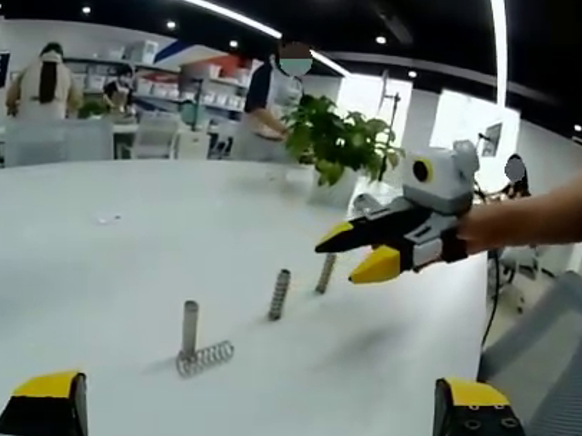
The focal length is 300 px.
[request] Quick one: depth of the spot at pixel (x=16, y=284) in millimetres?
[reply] 233 mm
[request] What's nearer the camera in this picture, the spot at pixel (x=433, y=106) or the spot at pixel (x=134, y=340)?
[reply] the spot at pixel (x=134, y=340)
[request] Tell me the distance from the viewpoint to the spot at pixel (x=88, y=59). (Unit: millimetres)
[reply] 3339 mm
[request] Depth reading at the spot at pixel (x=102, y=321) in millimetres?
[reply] 237 mm
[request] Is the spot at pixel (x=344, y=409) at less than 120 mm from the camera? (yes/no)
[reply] no
